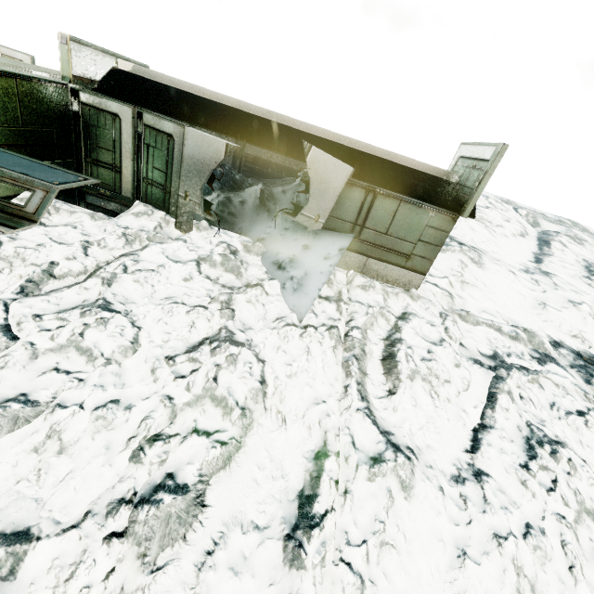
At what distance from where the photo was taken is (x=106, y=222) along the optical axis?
7.54 metres

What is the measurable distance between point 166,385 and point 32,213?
3.19 meters

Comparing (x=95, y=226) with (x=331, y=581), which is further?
(x=95, y=226)

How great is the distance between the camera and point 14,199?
724 cm

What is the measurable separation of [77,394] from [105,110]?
25.0 feet

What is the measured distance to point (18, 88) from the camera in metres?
6.59

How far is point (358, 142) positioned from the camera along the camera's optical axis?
28.1ft

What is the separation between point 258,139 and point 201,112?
1.72m

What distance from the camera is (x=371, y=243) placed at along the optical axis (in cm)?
857

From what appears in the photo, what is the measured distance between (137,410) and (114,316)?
72.0 inches

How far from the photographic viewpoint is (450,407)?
6.07m

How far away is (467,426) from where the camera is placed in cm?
584

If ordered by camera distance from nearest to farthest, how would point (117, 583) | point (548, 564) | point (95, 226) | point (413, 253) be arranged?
point (117, 583) < point (548, 564) < point (95, 226) < point (413, 253)

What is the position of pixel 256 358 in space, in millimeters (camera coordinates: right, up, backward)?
(-744, -1137, -5473)

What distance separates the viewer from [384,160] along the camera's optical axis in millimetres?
8477

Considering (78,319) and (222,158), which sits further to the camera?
(222,158)

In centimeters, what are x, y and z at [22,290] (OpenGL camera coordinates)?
(-497, 11, -538)

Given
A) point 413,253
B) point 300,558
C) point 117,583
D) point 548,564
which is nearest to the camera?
point 117,583

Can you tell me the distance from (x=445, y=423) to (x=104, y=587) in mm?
5600

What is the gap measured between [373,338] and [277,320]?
238 cm

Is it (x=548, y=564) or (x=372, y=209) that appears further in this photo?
(x=372, y=209)

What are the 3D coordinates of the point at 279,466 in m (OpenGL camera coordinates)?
(-0.25, -2.51, -4.40)

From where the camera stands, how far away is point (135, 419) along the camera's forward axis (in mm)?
4242
